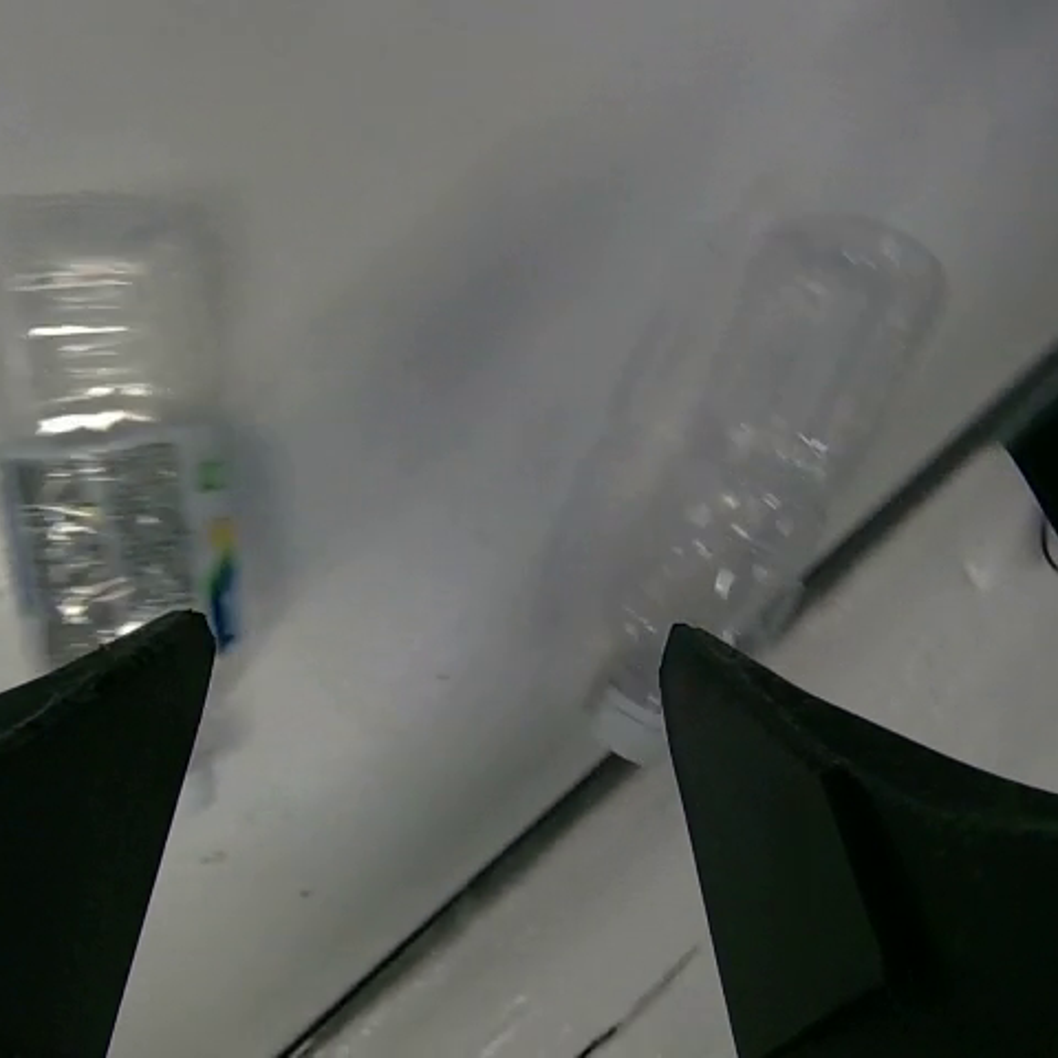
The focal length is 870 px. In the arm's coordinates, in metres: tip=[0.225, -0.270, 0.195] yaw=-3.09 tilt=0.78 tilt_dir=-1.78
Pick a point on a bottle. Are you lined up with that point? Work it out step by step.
Bottle: pixel (87, 285)
Where the gripper would land if it went straight down: (337, 517)
Gap right in the picture ~ -0.083 m
Gap up in the picture ~ 0.081 m
Picture right, in the arm's axes = (cos(yaw), sin(yaw)) = (cos(-3.09), sin(-3.09)) = (-0.999, -0.052)
Picture up, in the arm's axes = (-sin(yaw), cos(yaw)) = (0.052, -0.999)
Move = gap right * picture right + gap up * picture up = -0.083 * (-0.999, -0.052) + 0.081 * (0.052, -0.999) = (0.087, -0.077) m
Goal = tip + move = (0.225, -0.270) + (0.087, -0.077) = (0.312, -0.347) m
Distance to move = sqrt(0.087**2 + (-0.077)**2) = 0.116 m
Lined up (within 0.02 m)? 0.116 >= 0.02, so no
